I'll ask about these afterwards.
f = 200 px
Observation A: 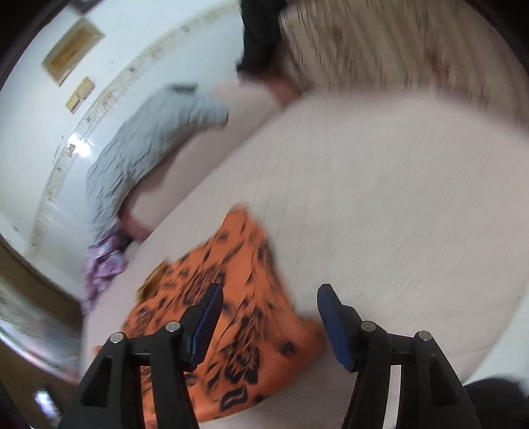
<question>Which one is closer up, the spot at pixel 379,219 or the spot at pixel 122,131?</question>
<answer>the spot at pixel 379,219</answer>
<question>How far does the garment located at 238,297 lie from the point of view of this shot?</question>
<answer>191 mm</answer>
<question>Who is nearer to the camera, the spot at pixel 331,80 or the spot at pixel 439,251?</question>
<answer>the spot at pixel 439,251</answer>
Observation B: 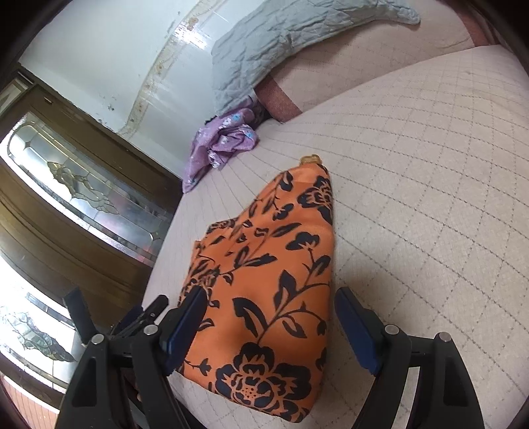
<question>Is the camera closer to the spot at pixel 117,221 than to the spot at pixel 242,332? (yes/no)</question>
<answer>no</answer>
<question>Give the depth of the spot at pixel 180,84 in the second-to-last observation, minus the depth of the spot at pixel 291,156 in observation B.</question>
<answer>202 mm</answer>
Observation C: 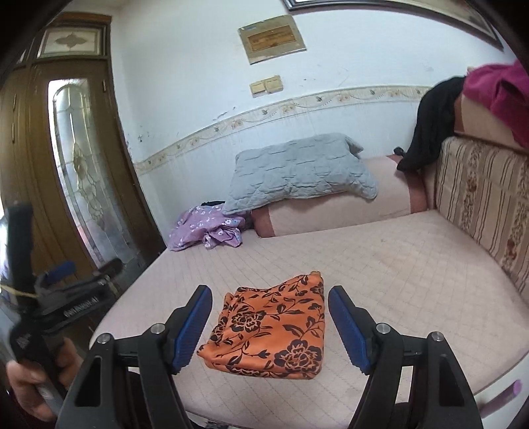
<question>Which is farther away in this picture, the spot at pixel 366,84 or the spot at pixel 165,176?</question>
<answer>the spot at pixel 165,176</answer>
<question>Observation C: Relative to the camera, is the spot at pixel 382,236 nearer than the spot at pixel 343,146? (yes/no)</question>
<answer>yes</answer>
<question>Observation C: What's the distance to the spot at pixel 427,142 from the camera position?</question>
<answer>551 mm</answer>
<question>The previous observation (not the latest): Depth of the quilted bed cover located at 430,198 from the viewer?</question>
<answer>149 mm</answer>
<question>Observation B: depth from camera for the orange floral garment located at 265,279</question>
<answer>174 mm</answer>
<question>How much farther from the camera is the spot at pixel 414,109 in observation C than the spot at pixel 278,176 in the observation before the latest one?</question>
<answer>484 mm</answer>
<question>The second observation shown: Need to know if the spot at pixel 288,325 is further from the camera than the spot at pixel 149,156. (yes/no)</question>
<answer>no</answer>
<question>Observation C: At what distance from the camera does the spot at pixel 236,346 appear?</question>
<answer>337 mm</answer>
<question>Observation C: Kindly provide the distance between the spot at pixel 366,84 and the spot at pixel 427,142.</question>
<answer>489 mm</answer>
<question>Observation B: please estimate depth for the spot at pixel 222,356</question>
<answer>148 mm</answer>
